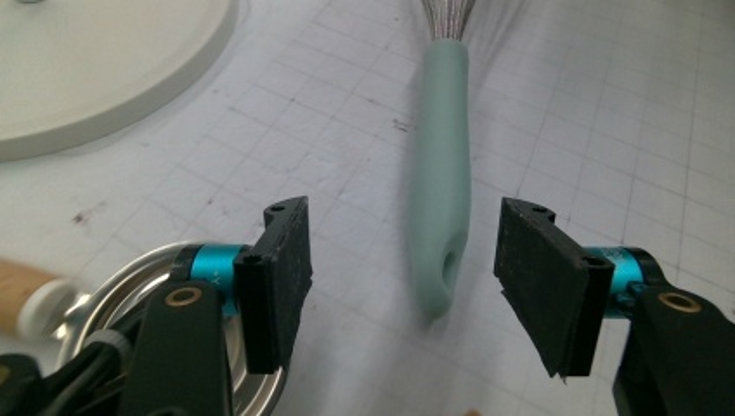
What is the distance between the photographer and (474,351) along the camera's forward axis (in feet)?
0.452

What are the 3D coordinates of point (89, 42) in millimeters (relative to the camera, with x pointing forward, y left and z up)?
(189, 141, 84)

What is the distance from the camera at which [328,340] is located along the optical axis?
137 millimetres

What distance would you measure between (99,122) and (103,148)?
0.012 meters

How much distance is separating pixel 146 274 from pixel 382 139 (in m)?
0.114

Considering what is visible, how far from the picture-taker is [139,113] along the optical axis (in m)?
0.178

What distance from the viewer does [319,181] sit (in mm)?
169

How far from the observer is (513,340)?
0.460 feet

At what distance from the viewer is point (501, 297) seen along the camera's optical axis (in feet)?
0.485

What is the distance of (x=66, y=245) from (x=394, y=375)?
13.8 cm

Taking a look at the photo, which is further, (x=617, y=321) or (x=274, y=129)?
(x=274, y=129)

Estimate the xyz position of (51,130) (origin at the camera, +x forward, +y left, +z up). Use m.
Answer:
(0.162, 0.138, 0.033)

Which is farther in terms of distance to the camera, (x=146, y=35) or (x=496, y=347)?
(x=146, y=35)

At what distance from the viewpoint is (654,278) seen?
75 millimetres

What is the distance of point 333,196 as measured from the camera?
0.544 ft

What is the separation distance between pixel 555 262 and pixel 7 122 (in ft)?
0.719

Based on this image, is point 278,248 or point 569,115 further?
point 569,115

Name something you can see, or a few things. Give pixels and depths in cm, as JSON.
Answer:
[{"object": "steel ladle bowl", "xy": [130, 295], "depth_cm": 13.1}]
